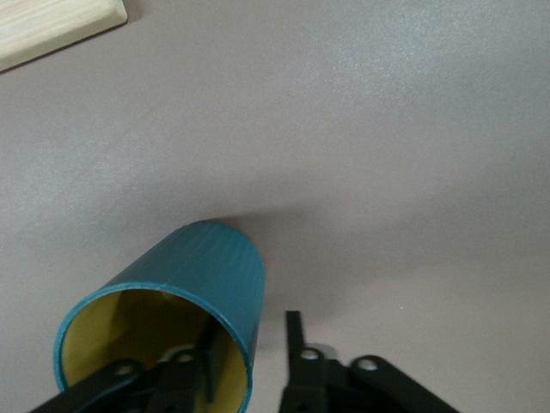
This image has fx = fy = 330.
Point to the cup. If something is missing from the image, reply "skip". (x=203, y=275)
